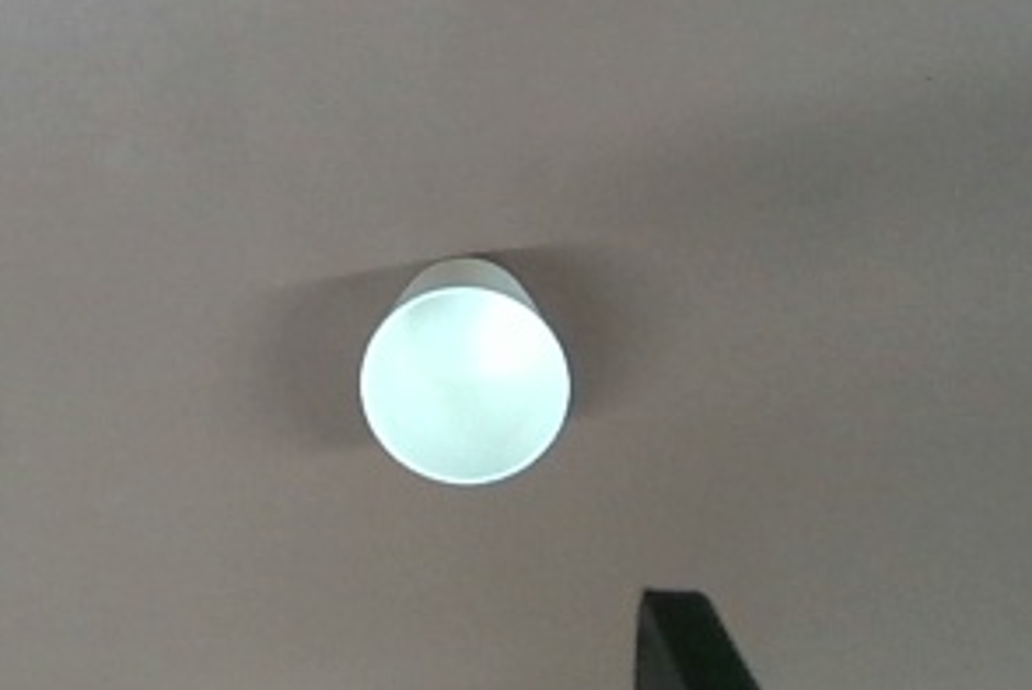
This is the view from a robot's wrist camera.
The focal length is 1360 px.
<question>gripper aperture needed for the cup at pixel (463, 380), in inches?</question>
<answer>3 inches.</answer>
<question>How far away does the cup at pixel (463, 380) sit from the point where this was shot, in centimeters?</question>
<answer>50 centimeters.</answer>
